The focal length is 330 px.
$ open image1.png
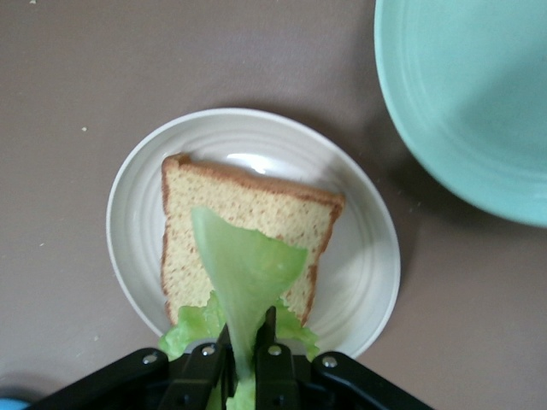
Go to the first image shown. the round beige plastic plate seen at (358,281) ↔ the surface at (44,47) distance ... 26.7 cm
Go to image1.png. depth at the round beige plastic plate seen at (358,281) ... 21.5 cm
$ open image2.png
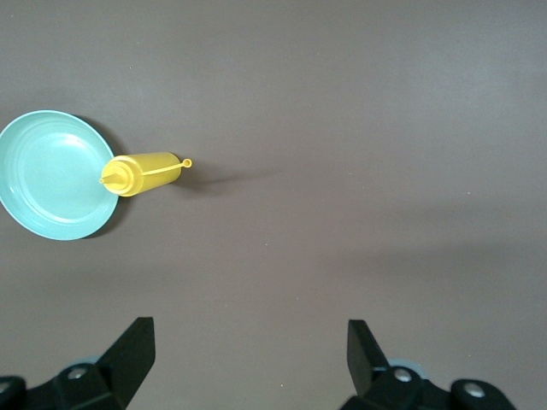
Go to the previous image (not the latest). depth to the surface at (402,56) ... 16.4 cm
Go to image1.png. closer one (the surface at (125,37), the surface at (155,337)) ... the surface at (125,37)
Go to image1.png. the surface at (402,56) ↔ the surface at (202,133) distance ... 11.8 cm
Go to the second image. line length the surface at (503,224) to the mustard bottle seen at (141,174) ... 52.9 cm
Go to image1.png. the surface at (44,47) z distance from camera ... 22.7 cm
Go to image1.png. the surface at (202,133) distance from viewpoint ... 20.1 cm
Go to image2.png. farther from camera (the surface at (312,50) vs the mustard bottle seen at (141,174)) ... the surface at (312,50)
